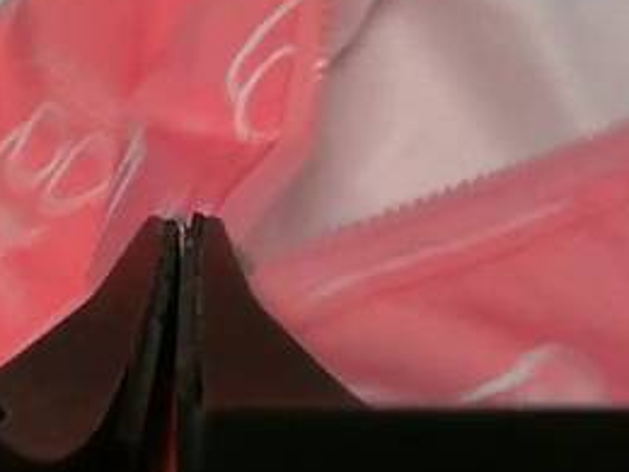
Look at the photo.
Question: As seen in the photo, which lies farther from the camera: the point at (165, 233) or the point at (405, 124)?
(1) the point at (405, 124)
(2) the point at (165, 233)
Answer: (1)

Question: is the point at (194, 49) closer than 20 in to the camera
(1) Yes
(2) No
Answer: (1)

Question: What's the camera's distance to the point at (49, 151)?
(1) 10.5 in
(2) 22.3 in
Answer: (1)

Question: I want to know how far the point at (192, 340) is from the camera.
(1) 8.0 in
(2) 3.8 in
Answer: (2)

